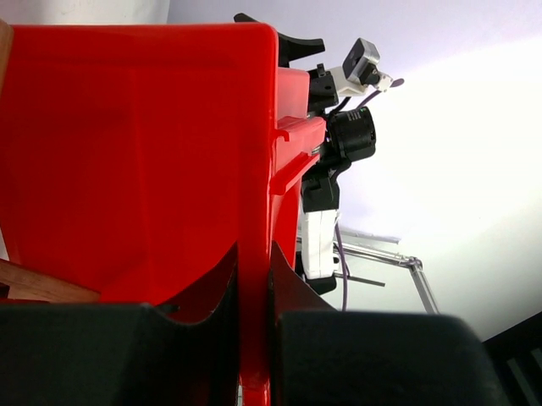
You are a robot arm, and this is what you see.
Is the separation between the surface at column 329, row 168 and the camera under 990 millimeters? Yes.
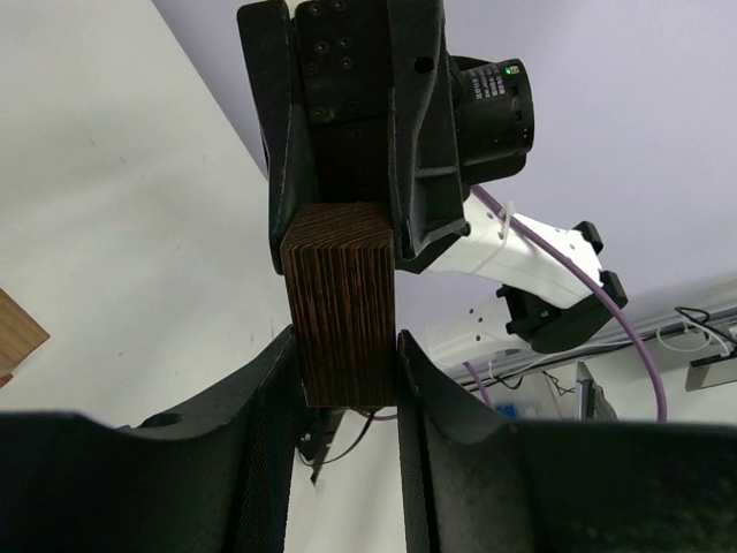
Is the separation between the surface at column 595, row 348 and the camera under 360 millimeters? No.
